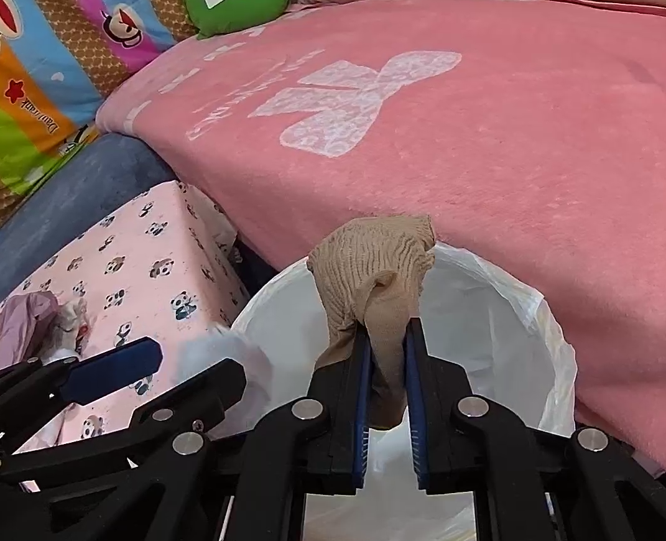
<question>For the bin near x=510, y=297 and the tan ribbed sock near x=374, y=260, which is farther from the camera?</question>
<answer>The bin</answer>
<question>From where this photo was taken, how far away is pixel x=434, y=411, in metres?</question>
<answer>About 0.080 metres</answer>
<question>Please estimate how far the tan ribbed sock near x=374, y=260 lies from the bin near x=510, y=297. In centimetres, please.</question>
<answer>About 16.5 centimetres</answer>
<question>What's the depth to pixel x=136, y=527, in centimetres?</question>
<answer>About 5.8 centimetres</answer>
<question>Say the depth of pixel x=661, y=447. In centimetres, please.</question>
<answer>About 20.2 centimetres</answer>
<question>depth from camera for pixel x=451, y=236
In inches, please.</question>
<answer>About 11.2 inches</answer>
